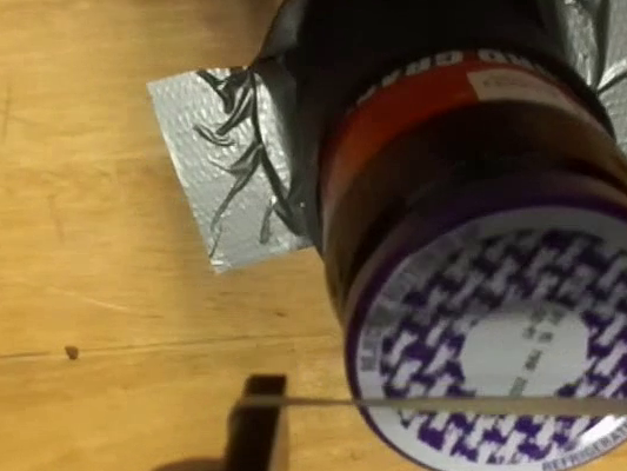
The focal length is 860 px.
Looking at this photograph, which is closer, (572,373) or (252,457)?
(252,457)

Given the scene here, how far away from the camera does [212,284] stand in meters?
0.302

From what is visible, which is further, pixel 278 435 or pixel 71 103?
pixel 71 103

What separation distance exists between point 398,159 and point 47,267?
17.2cm

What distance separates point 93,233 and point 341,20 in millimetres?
114

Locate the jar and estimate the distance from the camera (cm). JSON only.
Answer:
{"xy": [469, 148], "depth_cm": 15.6}

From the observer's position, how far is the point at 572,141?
6.22 inches

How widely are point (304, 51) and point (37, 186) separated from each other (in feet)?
0.328

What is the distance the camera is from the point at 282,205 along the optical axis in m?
0.285

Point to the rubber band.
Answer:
(542, 406)

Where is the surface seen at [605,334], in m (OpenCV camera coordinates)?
(0.053, 0.018, 0.153)

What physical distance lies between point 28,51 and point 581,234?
18.4 centimetres

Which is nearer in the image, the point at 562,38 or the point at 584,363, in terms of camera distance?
the point at 584,363

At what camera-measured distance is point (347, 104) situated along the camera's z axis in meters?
0.200

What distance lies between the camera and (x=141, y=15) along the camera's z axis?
0.849ft

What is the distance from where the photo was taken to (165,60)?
26.5cm

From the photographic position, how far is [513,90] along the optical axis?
0.570 ft

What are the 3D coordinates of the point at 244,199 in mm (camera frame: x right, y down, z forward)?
(-22, -12, 285)

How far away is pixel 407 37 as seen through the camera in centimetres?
20.8
